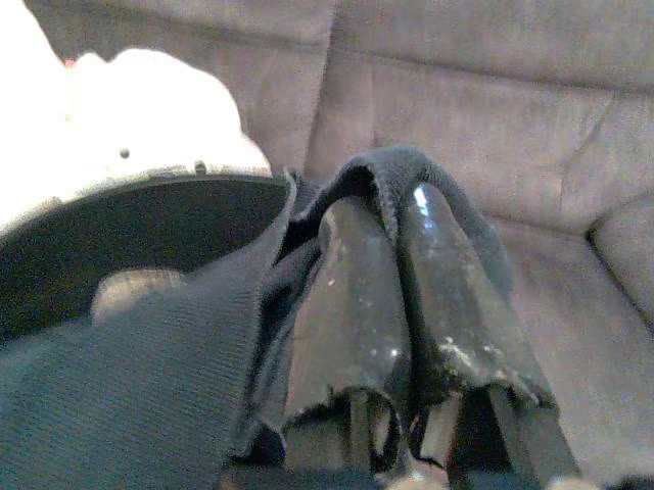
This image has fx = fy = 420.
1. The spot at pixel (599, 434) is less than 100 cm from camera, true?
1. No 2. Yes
2
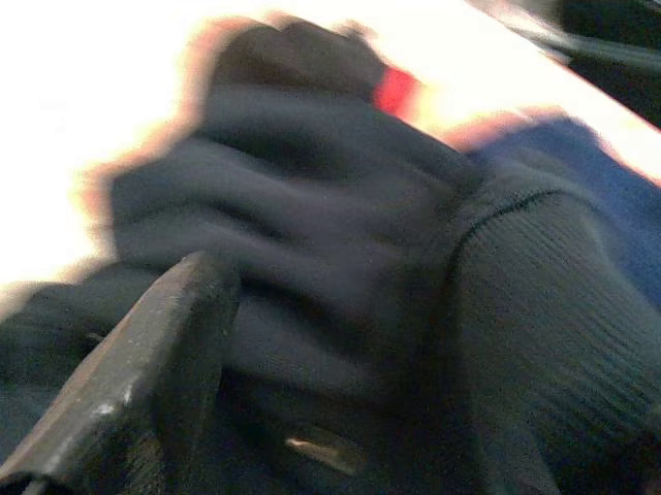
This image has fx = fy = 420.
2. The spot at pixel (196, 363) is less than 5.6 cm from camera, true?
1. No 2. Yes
1
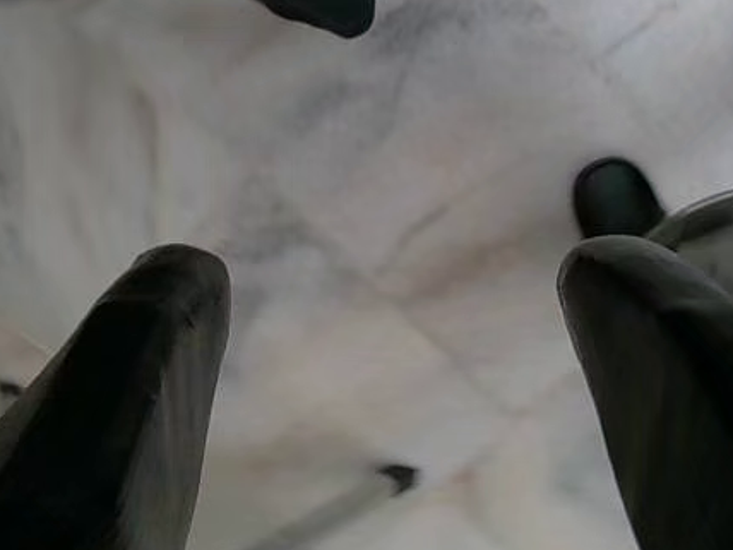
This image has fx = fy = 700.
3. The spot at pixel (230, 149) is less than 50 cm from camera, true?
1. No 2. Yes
1
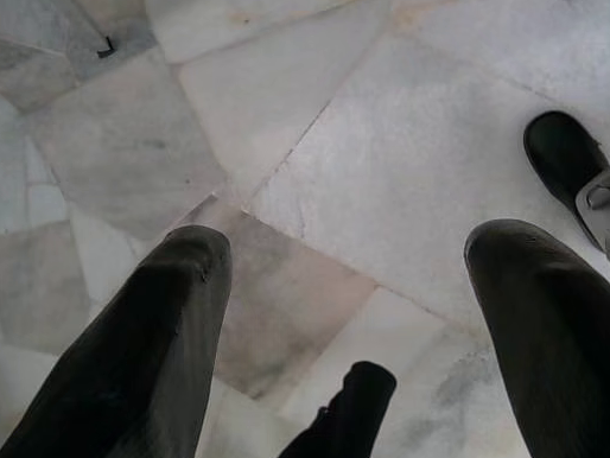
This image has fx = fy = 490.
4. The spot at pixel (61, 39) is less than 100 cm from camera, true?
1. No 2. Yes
2
